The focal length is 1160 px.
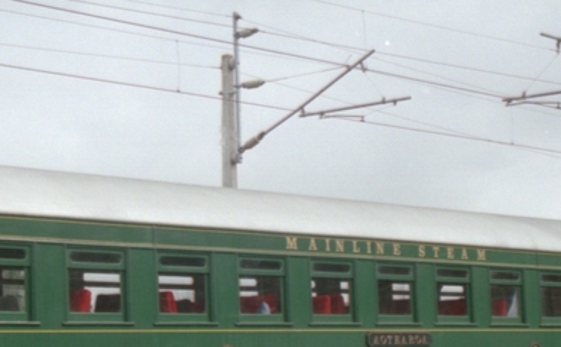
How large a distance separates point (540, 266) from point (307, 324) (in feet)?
15.6

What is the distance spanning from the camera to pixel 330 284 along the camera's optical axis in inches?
577

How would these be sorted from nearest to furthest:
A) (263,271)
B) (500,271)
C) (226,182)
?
(263,271)
(500,271)
(226,182)

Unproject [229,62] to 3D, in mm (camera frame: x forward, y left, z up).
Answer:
(22186, 976, 2094)

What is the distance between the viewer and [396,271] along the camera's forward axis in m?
15.4

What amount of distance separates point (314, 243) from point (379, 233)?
1.20 metres

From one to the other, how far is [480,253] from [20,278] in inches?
291

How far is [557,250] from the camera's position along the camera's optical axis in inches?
695

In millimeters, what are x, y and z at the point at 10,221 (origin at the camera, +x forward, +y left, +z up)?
(11498, 2681, -483)

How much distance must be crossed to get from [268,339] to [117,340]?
221cm

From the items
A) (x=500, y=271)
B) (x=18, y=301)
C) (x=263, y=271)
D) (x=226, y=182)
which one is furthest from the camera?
(x=226, y=182)

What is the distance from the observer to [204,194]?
13703 mm

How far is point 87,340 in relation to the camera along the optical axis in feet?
39.3

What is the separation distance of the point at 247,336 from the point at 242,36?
31.2 feet

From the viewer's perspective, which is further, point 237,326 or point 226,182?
point 226,182

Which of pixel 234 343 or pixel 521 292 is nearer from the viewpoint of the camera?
pixel 234 343

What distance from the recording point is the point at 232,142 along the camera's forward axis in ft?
71.0

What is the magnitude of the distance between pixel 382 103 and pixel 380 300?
20.8ft

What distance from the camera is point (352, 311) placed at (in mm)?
14835

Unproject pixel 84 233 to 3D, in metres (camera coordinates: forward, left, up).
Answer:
(12.09, 2.05, -0.63)

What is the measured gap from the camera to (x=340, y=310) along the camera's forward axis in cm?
1474

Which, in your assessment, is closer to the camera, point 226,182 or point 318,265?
point 318,265

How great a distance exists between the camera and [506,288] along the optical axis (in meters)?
16.9
